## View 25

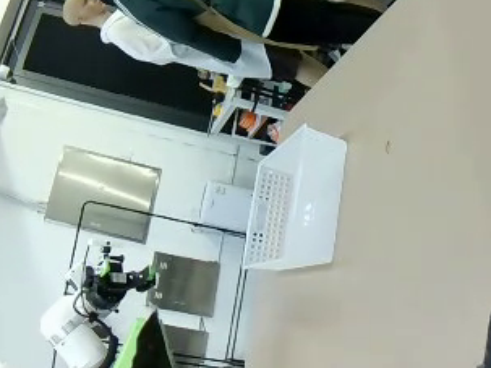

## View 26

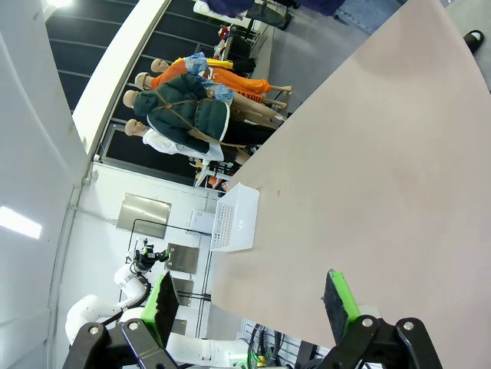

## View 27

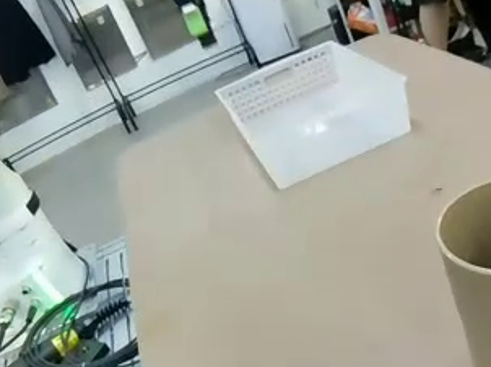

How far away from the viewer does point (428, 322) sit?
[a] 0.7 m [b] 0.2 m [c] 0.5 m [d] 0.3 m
c
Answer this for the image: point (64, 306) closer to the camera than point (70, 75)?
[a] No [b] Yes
b
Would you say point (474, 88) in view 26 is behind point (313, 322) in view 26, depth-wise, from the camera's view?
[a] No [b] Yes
a
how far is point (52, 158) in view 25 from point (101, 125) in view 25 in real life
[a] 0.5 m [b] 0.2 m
a
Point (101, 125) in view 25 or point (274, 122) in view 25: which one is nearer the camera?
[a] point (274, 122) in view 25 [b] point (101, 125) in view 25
a
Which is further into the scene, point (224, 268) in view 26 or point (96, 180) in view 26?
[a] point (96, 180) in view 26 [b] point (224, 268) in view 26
a
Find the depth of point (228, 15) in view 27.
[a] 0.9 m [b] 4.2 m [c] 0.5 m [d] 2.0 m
b
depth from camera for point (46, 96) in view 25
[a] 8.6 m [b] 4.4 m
b
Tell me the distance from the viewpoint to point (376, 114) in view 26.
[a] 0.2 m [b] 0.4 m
b
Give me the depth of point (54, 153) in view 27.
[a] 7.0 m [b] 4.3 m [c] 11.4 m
b
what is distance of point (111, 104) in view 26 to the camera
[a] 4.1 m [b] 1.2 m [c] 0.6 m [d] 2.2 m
a
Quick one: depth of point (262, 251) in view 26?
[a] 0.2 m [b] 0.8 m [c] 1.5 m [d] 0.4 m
b
